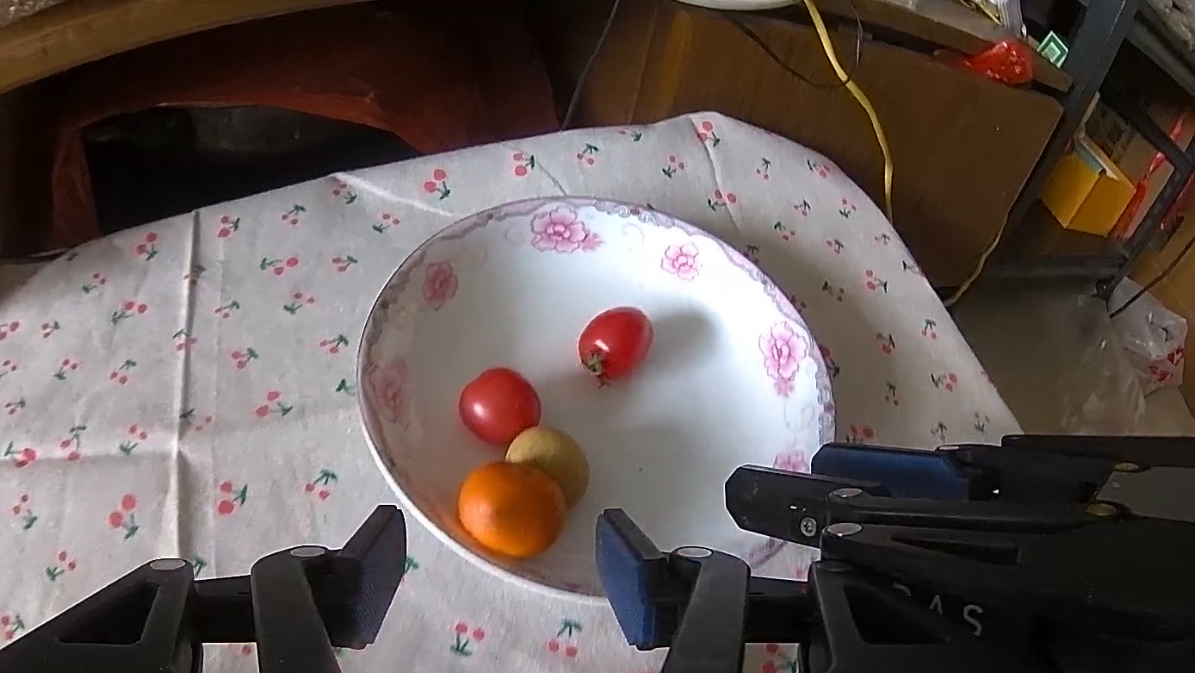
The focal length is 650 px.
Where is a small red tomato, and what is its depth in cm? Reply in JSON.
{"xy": [498, 404], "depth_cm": 23.1}
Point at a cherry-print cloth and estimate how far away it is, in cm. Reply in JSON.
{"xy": [145, 396], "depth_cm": 25.0}
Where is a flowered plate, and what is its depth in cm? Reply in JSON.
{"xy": [733, 385], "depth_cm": 26.6}
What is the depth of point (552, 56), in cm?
48.9
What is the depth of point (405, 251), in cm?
31.3
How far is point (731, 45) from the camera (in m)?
0.329
